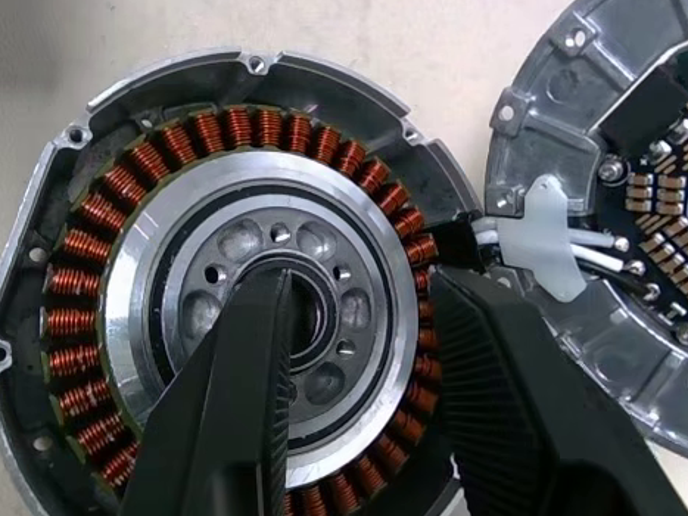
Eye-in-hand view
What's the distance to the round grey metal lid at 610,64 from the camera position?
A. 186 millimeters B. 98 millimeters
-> B
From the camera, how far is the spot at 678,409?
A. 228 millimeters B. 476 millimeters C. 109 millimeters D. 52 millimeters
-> C
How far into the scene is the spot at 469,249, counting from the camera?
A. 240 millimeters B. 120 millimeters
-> B
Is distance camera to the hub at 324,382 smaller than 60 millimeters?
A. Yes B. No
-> B
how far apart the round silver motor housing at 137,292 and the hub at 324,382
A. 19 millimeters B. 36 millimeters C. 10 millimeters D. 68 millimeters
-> B
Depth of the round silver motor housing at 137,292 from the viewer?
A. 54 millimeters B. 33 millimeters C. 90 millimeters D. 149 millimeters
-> C
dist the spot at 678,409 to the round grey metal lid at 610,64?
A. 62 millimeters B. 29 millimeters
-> A
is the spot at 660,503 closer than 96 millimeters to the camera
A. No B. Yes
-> B
